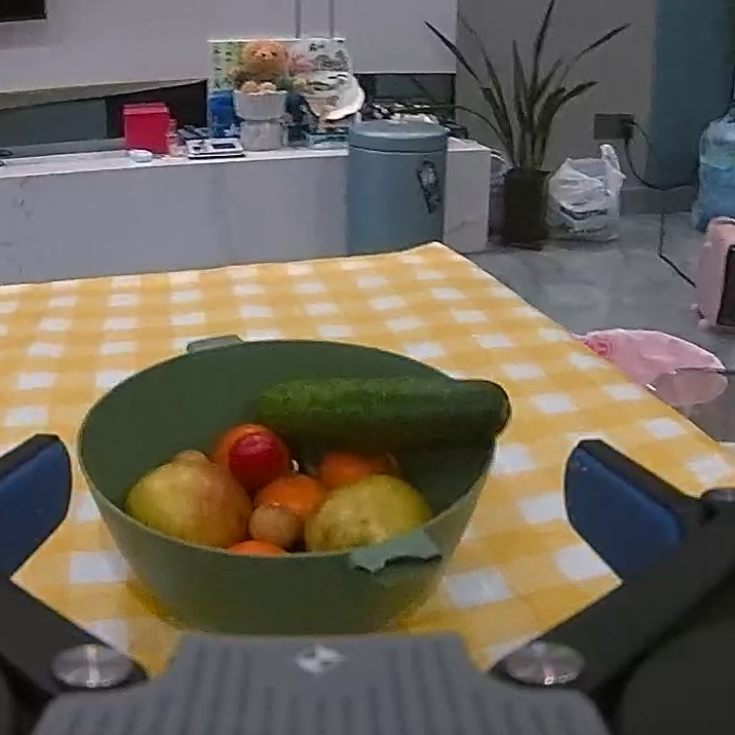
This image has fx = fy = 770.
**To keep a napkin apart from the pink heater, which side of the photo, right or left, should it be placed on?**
left

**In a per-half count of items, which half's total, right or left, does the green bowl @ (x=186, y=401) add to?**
left

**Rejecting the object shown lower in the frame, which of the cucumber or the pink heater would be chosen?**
the pink heater

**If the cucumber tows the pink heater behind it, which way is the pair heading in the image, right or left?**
left

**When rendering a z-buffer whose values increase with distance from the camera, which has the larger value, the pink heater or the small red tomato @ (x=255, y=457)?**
the pink heater

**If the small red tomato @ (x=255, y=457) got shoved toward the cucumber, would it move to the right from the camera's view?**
yes

